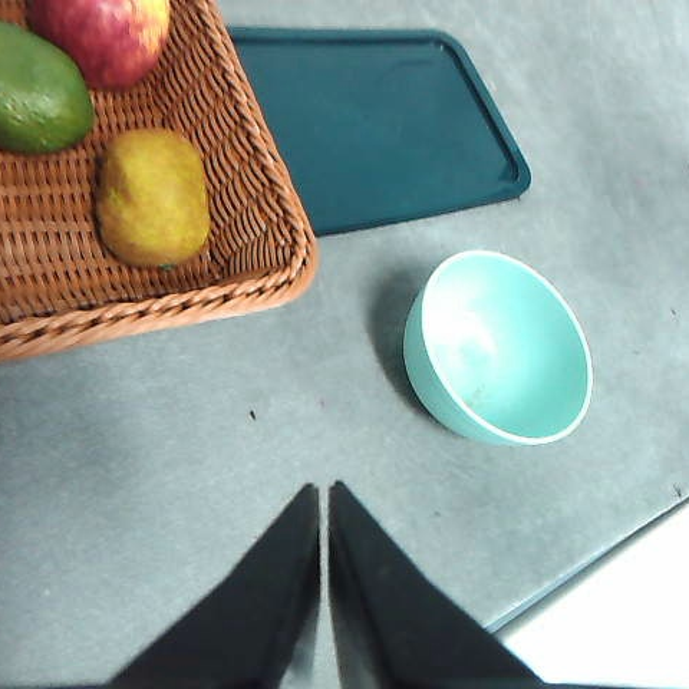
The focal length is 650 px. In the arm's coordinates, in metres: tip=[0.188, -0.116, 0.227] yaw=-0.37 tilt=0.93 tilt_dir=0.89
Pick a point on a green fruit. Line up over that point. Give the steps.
Green fruit: pixel (3, 85)
Where the gripper would land: (151, 626)
Offset right in the image ≈ -0.107 m
Offset up in the image ≈ 0.218 m
Image right, in the arm's axes = (cos(yaw), sin(yaw)) = (cos(-0.37), sin(-0.37)) = (0.932, -0.362)
Image up, in the arm's axes = (-sin(yaw), cos(yaw)) = (0.362, 0.932)
Move = offset right × image right + offset up × image up = -0.107 × (0.932, -0.362) + 0.218 × (0.362, 0.932) = (-0.021, 0.242) m
New position = tip + move = (0.188, -0.116) + (-0.021, 0.242) = (0.167, 0.126) m
Length of the move = √((-0.021)² + 0.242²) = 0.243 m
Lined up already (within 0.02 m)? 0.243 ≥ 0.02, so no
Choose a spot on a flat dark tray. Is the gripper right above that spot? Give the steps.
Flat dark tray: pixel (372, 121)
Where the gripper would land: (151, 626)
Offset right in the image ≈ 0.111 m
Offset up in the image ≈ 0.343 m
Image right, in the arm's axes = (cos(yaw), sin(yaw)) = (cos(-0.37), sin(-0.37)) = (0.932, -0.362)
Image up, in the arm's axes = (-sin(yaw), cos(yaw)) = (0.362, 0.932)
Move = offset right × image right + offset up × image up = 0.111 × (0.932, -0.362) + 0.343 × (0.362, 0.932) = (0.228, 0.279) m
New position = tip + move = (0.188, -0.116) + (0.228, 0.279) = (0.416, 0.163) m
Length of the move = √(0.228² + 0.279²) = 0.360 m
Lined up (within 0.02 m)? 0.360 ≥ 0.02, so no
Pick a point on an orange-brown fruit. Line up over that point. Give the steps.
Orange-brown fruit: pixel (152, 195)
Where the gripper would land: (151, 626)
Offset right in the image ≈ -0.034 m
Offset up in the image ≈ 0.182 m
Image right, in the arm's axes = (cos(yaw), sin(yaw)) = (cos(-0.37), sin(-0.37)) = (0.932, -0.362)
Image up, in the arm's axes = (-sin(yaw), cos(yaw)) = (0.362, 0.932)
Move = offset right × image right + offset up × image up = -0.034 × (0.932, -0.362) + 0.182 × (0.362, 0.932) = (0.034, 0.182) m
New position = tip + move = (0.188, -0.116) + (0.034, 0.182) = (0.222, 0.066) m
Length of the move = √(0.034² + 0.182²) = 0.185 m
Lined up already (within 0.02 m)? 0.185 ≥ 0.02, so no
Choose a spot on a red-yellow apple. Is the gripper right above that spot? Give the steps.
Red-yellow apple: pixel (102, 32)
Where the gripper would land: (151, 626)
Offset right in the image ≈ -0.072 m
Offset up in the image ≈ 0.265 m
Image right, in the arm's axes = (cos(yaw), sin(yaw)) = (cos(-0.37), sin(-0.37)) = (0.932, -0.362)
Image up, in the arm's axes = (-sin(yaw), cos(yaw)) = (0.362, 0.932)
Move = offset right × image right + offset up × image up = -0.072 × (0.932, -0.362) + 0.265 × (0.362, 0.932) = (0.029, 0.273) m
New position = tip + move = (0.188, -0.116) + (0.029, 0.273) = (0.217, 0.157) m
Length of the move = √(0.029² + 0.273²) = 0.275 m
Lined up (within 0.02 m)? 0.275 ≥ 0.02, so no
